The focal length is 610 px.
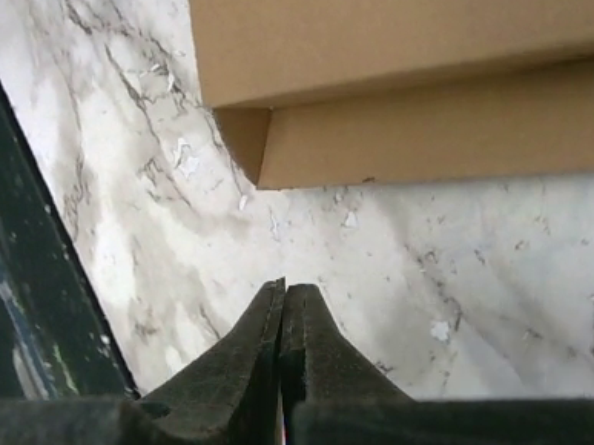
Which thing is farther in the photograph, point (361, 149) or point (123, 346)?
point (123, 346)

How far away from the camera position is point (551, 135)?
13.8 centimetres

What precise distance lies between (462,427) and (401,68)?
0.12m

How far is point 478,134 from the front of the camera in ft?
0.49

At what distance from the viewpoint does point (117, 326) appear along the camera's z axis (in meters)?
0.27

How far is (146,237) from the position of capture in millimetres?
253

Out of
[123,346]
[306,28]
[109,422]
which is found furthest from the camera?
[123,346]

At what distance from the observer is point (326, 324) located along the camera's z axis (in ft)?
0.37

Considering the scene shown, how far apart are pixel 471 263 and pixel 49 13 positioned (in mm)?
210

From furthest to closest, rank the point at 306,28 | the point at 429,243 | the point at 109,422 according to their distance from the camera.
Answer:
the point at 429,243 > the point at 306,28 > the point at 109,422

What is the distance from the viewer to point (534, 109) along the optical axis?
0.458 ft

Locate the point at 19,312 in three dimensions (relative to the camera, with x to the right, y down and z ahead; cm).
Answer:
(-14.6, 4.7, 32.2)

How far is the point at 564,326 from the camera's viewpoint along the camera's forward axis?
0.16m

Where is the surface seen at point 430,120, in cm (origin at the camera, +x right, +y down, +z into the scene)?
(3.5, -2.7, 15.6)

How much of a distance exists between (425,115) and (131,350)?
17.8 centimetres

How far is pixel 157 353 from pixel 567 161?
189mm

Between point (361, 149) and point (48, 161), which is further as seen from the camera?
point (48, 161)

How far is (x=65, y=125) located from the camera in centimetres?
27.2

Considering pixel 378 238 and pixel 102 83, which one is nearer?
pixel 378 238

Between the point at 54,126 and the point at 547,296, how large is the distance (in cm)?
22.2

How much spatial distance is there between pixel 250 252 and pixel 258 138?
1.88 inches

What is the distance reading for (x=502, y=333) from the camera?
0.17 metres

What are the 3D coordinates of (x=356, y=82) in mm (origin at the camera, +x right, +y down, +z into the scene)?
(15, -34, 147)
